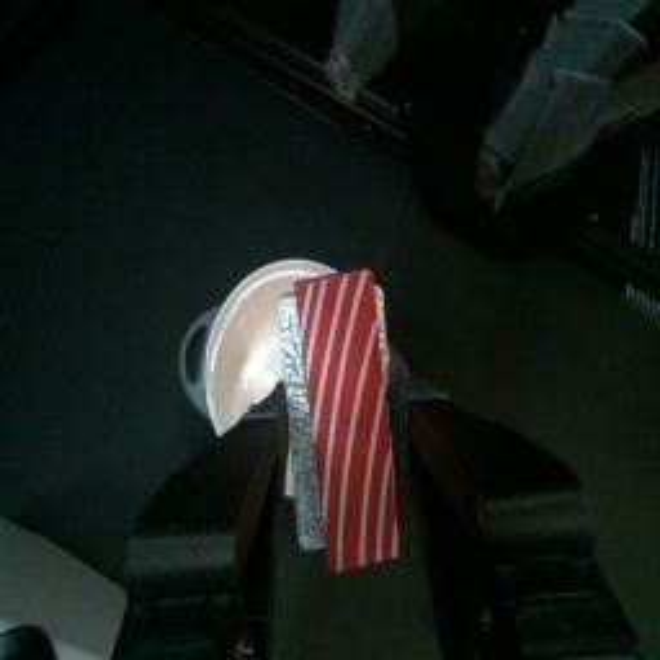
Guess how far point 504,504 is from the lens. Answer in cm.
7.3 cm
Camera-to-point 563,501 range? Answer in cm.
7.3 cm
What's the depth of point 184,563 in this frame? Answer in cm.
6.9 cm
